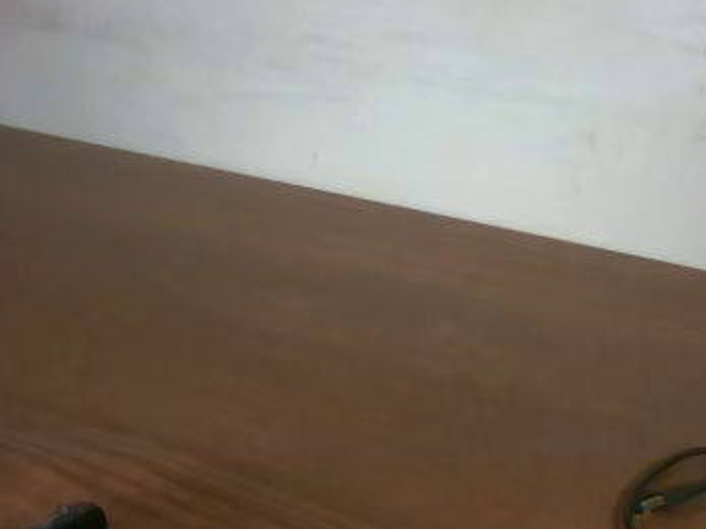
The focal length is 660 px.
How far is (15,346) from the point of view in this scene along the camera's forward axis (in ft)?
1.413

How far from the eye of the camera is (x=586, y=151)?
572 millimetres

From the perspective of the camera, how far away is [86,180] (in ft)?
2.266

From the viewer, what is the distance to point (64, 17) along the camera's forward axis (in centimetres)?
74.2

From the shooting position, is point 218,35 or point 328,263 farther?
point 218,35

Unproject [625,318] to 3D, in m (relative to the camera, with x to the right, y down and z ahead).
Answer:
(0.210, 0.041, 0.486)

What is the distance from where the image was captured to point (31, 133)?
812 millimetres

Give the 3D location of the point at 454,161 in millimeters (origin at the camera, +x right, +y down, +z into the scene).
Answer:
(98, -97, 627)

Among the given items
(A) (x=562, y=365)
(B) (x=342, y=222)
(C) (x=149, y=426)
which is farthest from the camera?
(B) (x=342, y=222)

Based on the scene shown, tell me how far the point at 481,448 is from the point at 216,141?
486mm

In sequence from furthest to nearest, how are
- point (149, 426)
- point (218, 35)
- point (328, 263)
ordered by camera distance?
point (218, 35) > point (328, 263) > point (149, 426)

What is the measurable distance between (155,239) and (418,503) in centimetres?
35.2

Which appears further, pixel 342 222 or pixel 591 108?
pixel 342 222

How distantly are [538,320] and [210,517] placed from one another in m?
0.275

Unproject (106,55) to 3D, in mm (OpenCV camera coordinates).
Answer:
(-255, -218, 740)

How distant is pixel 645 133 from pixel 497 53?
146 mm

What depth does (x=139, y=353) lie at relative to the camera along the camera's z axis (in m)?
0.427

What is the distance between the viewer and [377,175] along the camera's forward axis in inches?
26.19

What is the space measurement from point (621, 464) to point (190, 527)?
22.5 cm

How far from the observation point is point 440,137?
623 mm

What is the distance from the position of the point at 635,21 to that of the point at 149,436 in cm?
47.0

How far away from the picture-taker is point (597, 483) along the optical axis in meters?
0.331
